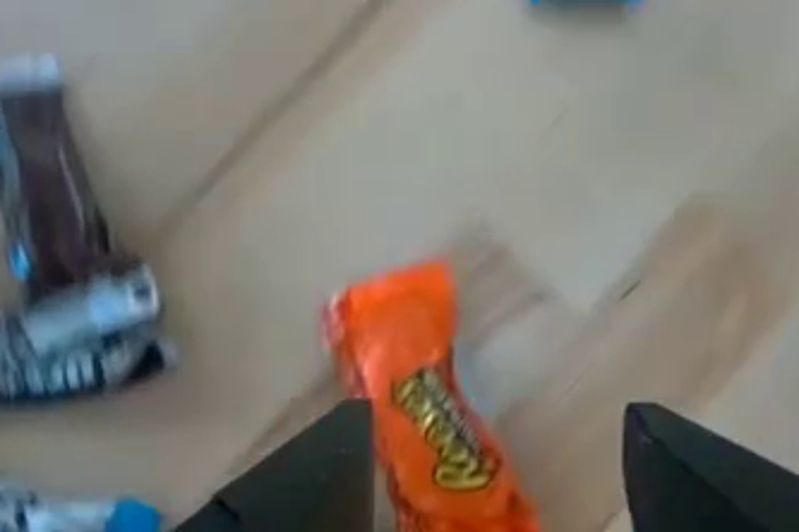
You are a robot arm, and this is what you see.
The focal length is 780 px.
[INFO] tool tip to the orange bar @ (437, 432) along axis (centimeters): 6.9
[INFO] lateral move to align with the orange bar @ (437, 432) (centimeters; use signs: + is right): -0.9
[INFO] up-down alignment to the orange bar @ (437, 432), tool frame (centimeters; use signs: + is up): -3.9
